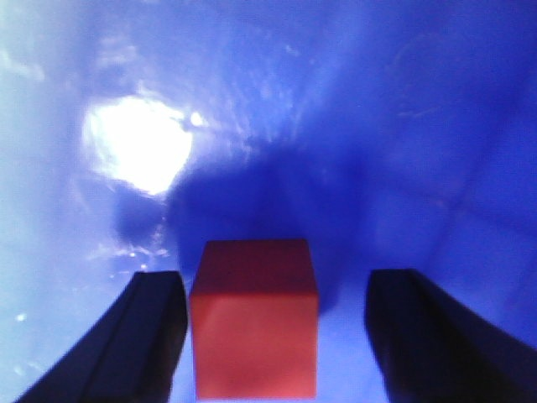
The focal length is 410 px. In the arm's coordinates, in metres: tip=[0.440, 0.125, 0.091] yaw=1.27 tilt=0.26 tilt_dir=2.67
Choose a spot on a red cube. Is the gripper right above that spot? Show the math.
Red cube: at (254, 328)
Going straight down, the gripper lands at: (268, 291)
Error right in the image ≈ -0.003 m
Error up in the image ≈ -0.009 m
Image right, in the arm's axes = (cos(yaw), sin(yaw)) = (cos(1.27), sin(1.27)) = (0.296, 0.955)
Image up, in the arm's axes = (-sin(yaw), cos(yaw)) = (-0.955, 0.296)
Move = error right · image right + error up · image up = -0.003 · (0.296, 0.955) + (-0.009) · (-0.955, 0.296) = (0.008, -0.006) m
Target = tip + move = (0.440, 0.125) + (0.008, -0.006) = (0.448, 0.119) m
Distance to move = √(0.008² + (-0.006)²) = 0.010 m
Lined up (within 0.02 m)? 0.010 < 0.02, so yes
